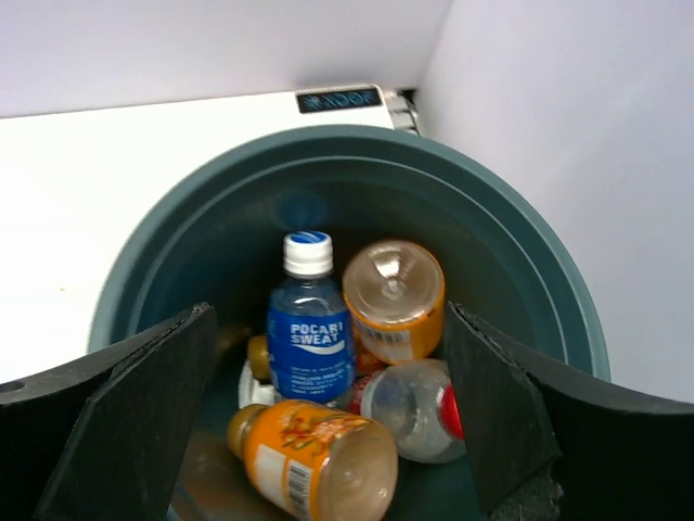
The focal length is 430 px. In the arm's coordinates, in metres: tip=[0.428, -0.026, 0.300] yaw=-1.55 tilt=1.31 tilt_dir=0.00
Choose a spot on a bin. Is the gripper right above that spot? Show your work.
Bin: at (522, 261)
Going straight down, the gripper lands at: (314, 380)
Offset right in the picture ≈ 0.107 m
Offset up in the picture ≈ 0.052 m
Picture right, in the arm's axes = (cos(yaw), sin(yaw)) = (cos(-1.55), sin(-1.55)) = (0.021, -1.000)
Picture up, in the arm's axes = (-sin(yaw), cos(yaw)) = (1.000, 0.021)
Move = offset right × picture right + offset up × picture up = 0.107 × (0.021, -1.000) + 0.052 × (1.000, 0.021) = (0.054, -0.106) m
Target = tip + move = (0.428, -0.026) + (0.054, -0.106) = (0.482, -0.132) m
Length of the move = √(0.054² + (-0.106)²) = 0.119 m
Lined up (within 0.02 m)? 0.119 ≥ 0.02, so no
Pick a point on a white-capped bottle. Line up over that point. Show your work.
White-capped bottle: at (309, 326)
Going straight down, the gripper lands at: (314, 380)
Offset right in the picture ≈ -0.005 m
Offset up in the picture ≈ 0.030 m
Picture right, in the arm's axes = (cos(yaw), sin(yaw)) = (cos(-1.55), sin(-1.55)) = (0.021, -1.000)
Picture up, in the arm's axes = (-sin(yaw), cos(yaw)) = (1.000, 0.021)
Move = offset right × picture right + offset up × picture up = -0.005 × (0.021, -1.000) + 0.030 × (1.000, 0.021) = (0.030, 0.006) m
Target = tip + move = (0.428, -0.026) + (0.030, 0.006) = (0.458, -0.020) m
Length of the move = √(0.030² + 0.006²) = 0.031 m
Lined up before moving (within 0.02 m)? 0.031 ≥ 0.02, so no
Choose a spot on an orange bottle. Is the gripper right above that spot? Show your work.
Orange bottle: at (393, 299)
Going straight down, the gripper lands at: (314, 380)
Offset right in the picture ≈ 0.044 m
Offset up in the picture ≈ 0.041 m
Picture right, in the arm's axes = (cos(yaw), sin(yaw)) = (cos(-1.55), sin(-1.55)) = (0.021, -1.000)
Picture up, in the arm's axes = (-sin(yaw), cos(yaw)) = (1.000, 0.021)
Move = offset right × picture right + offset up × picture up = 0.044 × (0.021, -1.000) + 0.041 × (1.000, 0.021) = (0.042, -0.043) m
Target = tip + move = (0.428, -0.026) + (0.042, -0.043) = (0.470, -0.069) m
Length of the move = √(0.042² + (-0.043)²) = 0.060 m
Lined up (within 0.02 m)? 0.060 ≥ 0.02, so no
